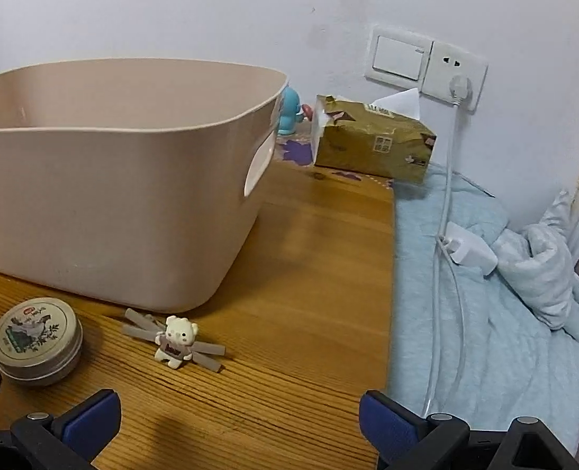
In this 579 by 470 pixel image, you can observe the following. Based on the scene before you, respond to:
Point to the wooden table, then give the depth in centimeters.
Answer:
[302, 355], 21.8 centimeters

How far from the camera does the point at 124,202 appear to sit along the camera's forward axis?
16.8 cm

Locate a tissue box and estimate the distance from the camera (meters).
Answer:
(371,146), 0.429 meters

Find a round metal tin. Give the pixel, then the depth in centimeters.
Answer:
(37, 341), 16.6 centimeters

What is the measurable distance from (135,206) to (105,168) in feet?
0.076

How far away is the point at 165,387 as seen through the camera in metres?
0.185

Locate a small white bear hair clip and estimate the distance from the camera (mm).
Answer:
(176, 339), 190 mm

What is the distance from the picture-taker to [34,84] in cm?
33.3

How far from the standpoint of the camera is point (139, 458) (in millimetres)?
149

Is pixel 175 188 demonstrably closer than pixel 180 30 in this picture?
Yes

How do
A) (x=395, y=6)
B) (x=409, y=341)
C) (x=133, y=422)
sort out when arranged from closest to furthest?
(x=133, y=422), (x=409, y=341), (x=395, y=6)

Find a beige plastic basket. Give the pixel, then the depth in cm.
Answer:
(80, 206), 17.1 cm

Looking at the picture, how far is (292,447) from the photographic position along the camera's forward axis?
0.552ft

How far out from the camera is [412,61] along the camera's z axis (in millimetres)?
518

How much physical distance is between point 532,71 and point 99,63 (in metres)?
0.567

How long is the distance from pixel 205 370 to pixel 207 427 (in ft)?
0.114

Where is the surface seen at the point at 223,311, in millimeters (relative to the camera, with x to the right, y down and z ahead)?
(-40, 47, 237)

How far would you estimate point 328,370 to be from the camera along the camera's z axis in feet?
0.697

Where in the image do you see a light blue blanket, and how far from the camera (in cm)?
[487,302], 39.5 cm

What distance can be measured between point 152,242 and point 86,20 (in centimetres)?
63.0

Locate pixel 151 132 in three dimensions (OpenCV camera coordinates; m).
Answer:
(-0.054, -0.043, 0.149)

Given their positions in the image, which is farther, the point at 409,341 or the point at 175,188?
the point at 409,341

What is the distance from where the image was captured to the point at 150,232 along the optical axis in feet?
0.586
